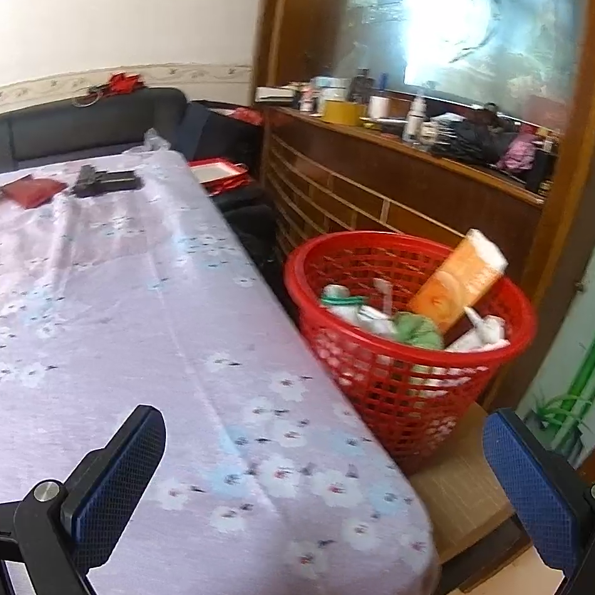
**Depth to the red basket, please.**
It's 10 inches away.

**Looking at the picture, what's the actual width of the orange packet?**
Around 2 inches, I'd say.

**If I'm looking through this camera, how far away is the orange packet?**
The orange packet sits about 13 inches away.

